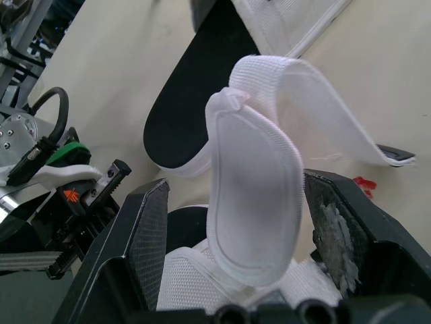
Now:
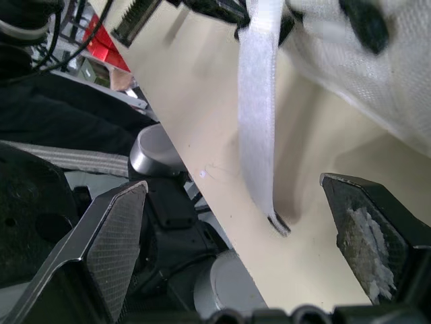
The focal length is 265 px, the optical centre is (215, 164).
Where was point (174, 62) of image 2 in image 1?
hidden
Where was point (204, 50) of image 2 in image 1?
hidden
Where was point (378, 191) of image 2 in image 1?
on the gripper
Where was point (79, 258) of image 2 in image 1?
on the gripper
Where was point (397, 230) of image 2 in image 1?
on the gripper
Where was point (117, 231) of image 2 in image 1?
on the gripper
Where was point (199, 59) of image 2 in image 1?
hidden
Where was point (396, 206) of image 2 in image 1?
on the gripper
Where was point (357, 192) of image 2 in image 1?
on the gripper
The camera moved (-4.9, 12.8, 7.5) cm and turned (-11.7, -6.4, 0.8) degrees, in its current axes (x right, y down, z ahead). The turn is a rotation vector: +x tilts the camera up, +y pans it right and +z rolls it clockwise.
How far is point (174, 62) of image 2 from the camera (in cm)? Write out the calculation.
Match in image 1: hidden, so can't triangulate
Estimated depth: about 22.5 cm
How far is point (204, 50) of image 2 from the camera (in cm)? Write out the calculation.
Match in image 1: hidden, so can't triangulate
Estimated depth: about 20.1 cm
